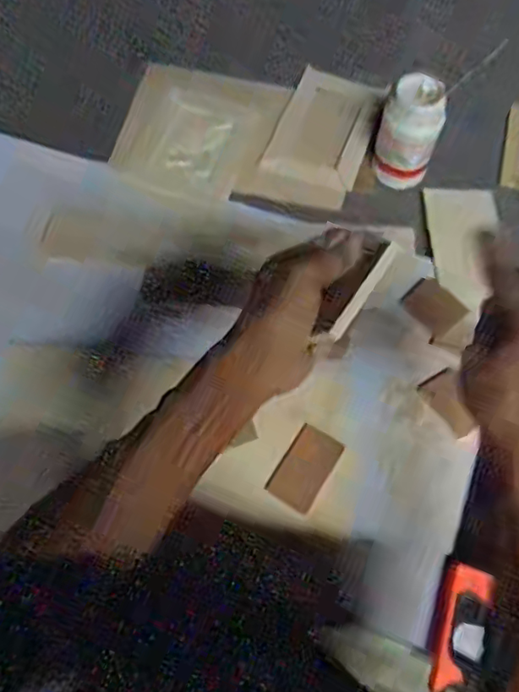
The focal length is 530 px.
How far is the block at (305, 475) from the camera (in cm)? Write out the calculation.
Edges: (325, 432), (282, 503)
True size: about 9.2 cm
Apparent size = sqrt((325 - 282)^2 + (503 - 432)^2) = 83 px
Distance = focal length * true size / apparent size = 530 * 9.2 / 83 = 58.7 cm
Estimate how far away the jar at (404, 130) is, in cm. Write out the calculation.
Edges: (427, 74), (388, 187)
True size: about 16.0 cm
Apparent size = sqrt((427 - 388)^2 + (187 - 74)^2) = 120 px
Distance = focal length * true size / apparent size = 530 * 16.0 / 120 = 70.7 cm
